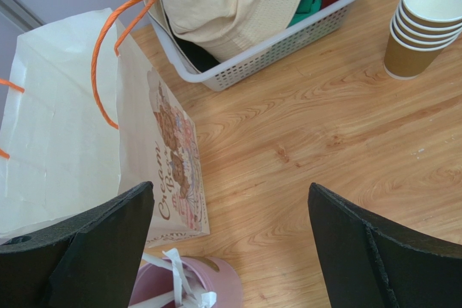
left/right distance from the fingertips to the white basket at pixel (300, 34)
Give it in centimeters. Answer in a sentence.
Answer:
For the fingers to line up with the white basket at pixel (300, 34), the hand should shift 11.3 centimeters to the right.
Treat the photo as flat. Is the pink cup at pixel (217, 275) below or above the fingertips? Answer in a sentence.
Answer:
The pink cup at pixel (217, 275) appears below the fingertips in the photo.
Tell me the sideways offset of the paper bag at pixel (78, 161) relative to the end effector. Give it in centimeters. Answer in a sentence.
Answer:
The left-right offset of the paper bag at pixel (78, 161) with respect to the end effector is 19.1 centimeters to the left.
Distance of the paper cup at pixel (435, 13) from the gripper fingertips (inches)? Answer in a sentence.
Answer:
Measured from the fingertips, the paper cup at pixel (435, 13) is 14.4 inches away.
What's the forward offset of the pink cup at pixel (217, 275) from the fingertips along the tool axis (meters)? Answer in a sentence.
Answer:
Ignoring sideways offset, the pink cup at pixel (217, 275) is ahead of the fingertips along the gripper's pointing direction by 0.025 meters.
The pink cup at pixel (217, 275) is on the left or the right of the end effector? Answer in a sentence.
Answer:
With the gripper as reference, the pink cup at pixel (217, 275) sits to the left.
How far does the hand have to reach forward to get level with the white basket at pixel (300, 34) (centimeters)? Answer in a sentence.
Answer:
The approach depth from the fingertips to the white basket at pixel (300, 34) is about 37.3 centimeters.
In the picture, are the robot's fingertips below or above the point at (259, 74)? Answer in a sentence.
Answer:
In the picture, the robot's fingertips are below the point at (259, 74).
